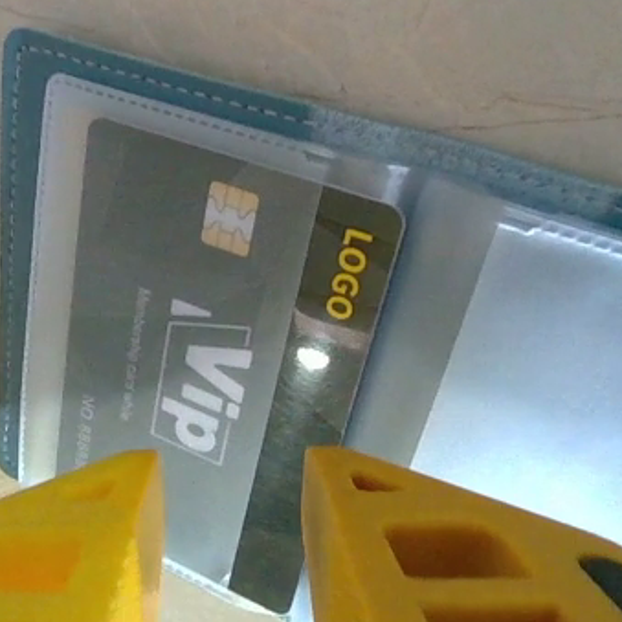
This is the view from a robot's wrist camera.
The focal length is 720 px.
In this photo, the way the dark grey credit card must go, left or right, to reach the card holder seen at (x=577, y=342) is right.
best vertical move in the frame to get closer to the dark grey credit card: up
